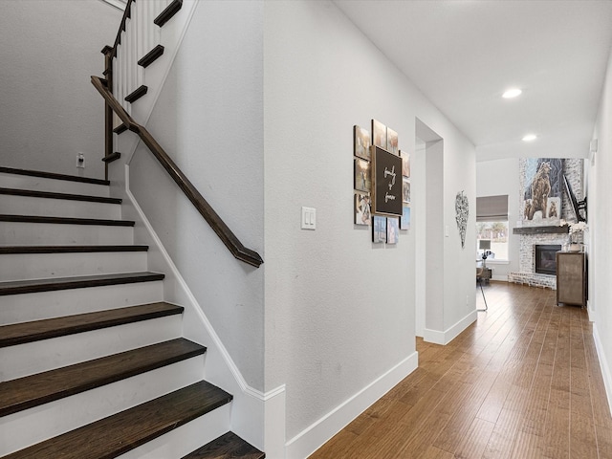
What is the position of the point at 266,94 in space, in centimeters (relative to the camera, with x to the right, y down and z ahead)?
(-19, -64, 159)

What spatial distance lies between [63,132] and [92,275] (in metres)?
2.41

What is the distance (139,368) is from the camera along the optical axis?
62.4 inches

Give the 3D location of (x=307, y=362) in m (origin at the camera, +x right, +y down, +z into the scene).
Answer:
(0.01, 0.73, 1.84)

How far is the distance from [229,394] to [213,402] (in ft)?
0.31

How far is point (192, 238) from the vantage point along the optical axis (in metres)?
2.02

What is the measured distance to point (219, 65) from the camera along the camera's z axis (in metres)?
1.84

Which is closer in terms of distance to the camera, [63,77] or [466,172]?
[63,77]

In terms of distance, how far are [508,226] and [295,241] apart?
976cm

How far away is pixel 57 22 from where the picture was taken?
3.66m

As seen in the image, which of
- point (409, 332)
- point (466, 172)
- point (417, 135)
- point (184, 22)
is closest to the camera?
point (184, 22)

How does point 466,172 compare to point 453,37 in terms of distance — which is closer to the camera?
point 453,37

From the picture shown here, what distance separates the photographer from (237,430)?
1685 millimetres

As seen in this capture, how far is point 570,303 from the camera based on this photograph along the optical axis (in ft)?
19.1

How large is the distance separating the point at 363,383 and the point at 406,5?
2.43 m

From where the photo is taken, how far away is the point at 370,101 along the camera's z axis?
2.41 metres

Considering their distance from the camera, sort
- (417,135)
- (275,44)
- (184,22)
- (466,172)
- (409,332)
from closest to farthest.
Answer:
(275,44) → (184,22) → (409,332) → (417,135) → (466,172)

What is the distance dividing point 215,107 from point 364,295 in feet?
4.96

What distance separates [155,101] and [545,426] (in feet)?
11.0

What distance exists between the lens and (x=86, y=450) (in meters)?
1.27

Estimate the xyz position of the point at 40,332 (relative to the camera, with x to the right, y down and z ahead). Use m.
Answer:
(-1.18, 0.46, 1.51)

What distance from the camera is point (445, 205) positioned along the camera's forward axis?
12.4ft

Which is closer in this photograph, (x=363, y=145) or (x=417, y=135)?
(x=363, y=145)
